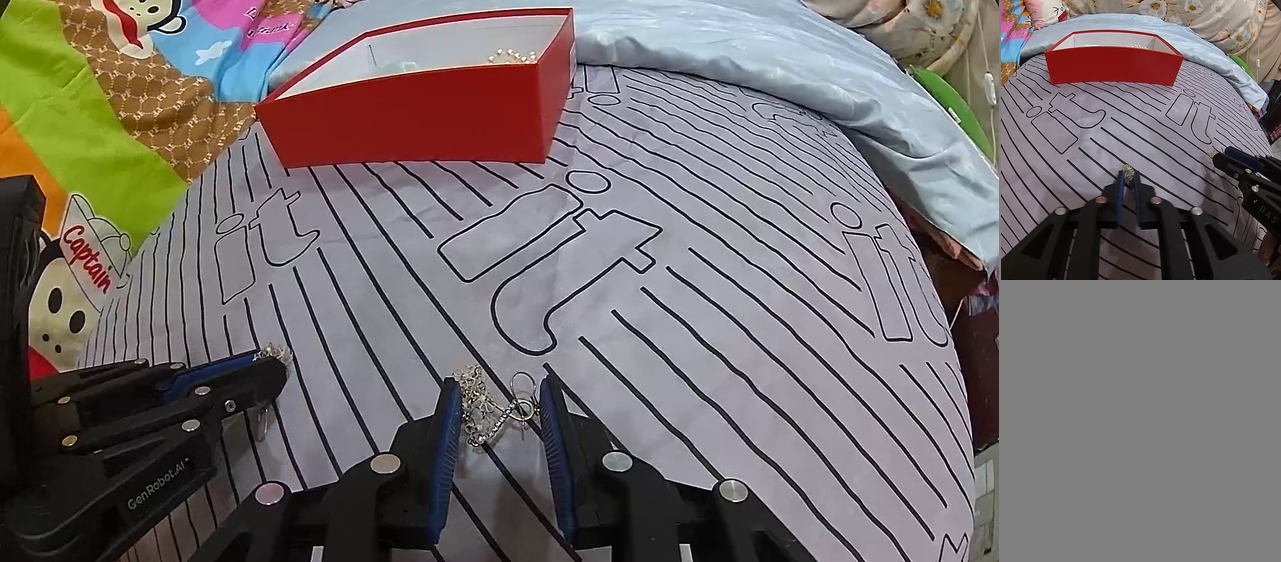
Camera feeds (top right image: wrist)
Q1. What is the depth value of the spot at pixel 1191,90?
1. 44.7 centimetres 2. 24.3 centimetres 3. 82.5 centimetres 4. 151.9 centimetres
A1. 2. 24.3 centimetres

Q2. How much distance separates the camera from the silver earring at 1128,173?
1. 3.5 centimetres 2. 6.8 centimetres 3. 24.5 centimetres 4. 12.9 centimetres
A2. 4. 12.9 centimetres

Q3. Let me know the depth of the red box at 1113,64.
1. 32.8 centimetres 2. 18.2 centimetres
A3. 2. 18.2 centimetres

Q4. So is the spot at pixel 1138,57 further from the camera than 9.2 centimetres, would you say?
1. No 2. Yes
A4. 2. Yes

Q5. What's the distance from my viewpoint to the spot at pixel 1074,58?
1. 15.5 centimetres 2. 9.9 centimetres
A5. 1. 15.5 centimetres

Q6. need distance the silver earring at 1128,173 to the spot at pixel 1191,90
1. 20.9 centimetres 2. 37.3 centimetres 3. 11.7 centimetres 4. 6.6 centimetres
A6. 1. 20.9 centimetres

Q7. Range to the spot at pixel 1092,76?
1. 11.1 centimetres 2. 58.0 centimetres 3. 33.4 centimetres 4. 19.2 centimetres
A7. 4. 19.2 centimetres

